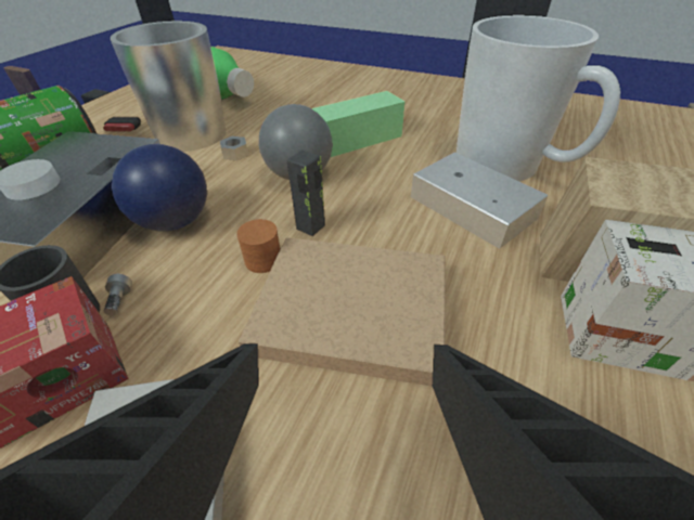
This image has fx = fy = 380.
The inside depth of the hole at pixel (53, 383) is 0.3 inches.
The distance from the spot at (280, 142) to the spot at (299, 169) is 2.6 inches.
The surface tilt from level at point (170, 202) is 79 degrees.
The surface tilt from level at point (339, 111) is 0 degrees.
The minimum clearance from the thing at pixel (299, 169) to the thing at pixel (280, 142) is 1.4 inches.
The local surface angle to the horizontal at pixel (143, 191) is 61 degrees.
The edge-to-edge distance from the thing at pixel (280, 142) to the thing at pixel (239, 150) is 1.5 inches.
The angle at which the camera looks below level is 44 degrees.
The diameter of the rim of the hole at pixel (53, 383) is 0.8 inches.
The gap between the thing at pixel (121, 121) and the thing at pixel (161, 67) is 1.2 inches.
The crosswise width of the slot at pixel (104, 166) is 0.5 inches.
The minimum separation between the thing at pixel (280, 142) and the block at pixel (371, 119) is 0.4 inches.
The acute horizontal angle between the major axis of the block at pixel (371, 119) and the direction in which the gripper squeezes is 30 degrees.
